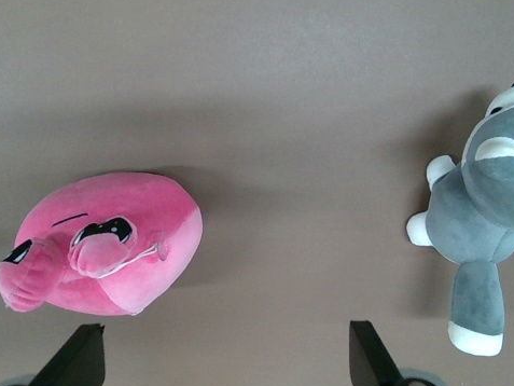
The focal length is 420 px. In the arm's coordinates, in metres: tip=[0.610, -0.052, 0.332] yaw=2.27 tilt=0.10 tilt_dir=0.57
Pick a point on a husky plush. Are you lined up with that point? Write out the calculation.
Husky plush: at (505, 197)
Going straight down, the gripper lands at: (246, 167)
Error right in the image ≈ 0.227 m
Error up in the image ≈ -0.003 m
Image right, in the arm's axes = (cos(yaw), sin(yaw)) = (cos(2.27), sin(2.27)) = (-0.644, 0.765)
Image up, in the arm's axes = (-sin(yaw), cos(yaw)) = (-0.765, -0.644)
Move = error right * image right + error up * image up = 0.227 * (-0.644, 0.765) + (-0.003) * (-0.765, -0.644) = (-0.144, 0.176) m
Goal = tip + move = (0.610, -0.052) + (-0.144, 0.176) = (0.466, 0.124) m
Distance to move = sqrt((-0.144)^2 + 0.176^2) = 0.227 m
Lined up (within 0.02 m)? 0.227 >= 0.02, so no
